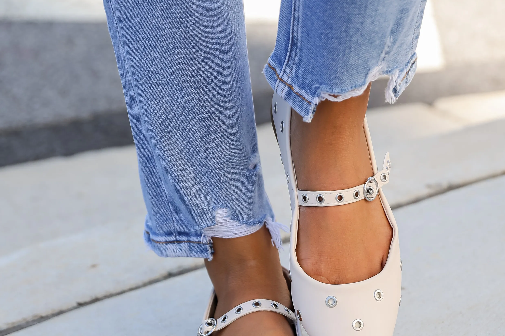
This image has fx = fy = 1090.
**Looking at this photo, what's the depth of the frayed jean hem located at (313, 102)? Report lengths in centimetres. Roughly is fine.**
Somewhere near 77 cm.

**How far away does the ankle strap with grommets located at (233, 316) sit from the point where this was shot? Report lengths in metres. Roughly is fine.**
I'd estimate 0.84 m.

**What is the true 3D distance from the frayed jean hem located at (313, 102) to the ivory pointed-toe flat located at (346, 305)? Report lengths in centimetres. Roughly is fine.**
Close to 15 cm.

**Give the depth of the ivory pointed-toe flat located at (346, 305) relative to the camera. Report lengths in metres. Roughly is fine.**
Estimated at 0.79 m.

